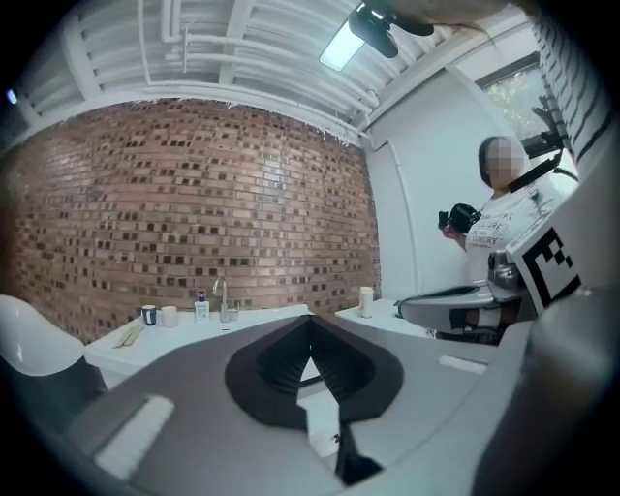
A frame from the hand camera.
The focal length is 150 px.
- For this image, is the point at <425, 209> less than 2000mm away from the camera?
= Yes.
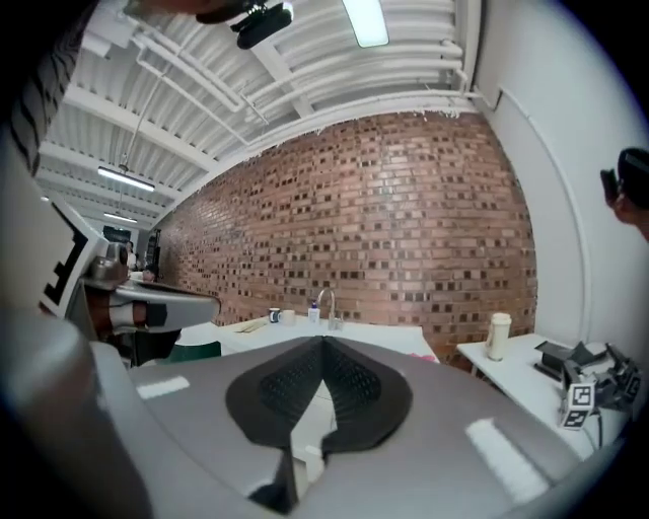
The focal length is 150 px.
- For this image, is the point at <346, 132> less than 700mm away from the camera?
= No.
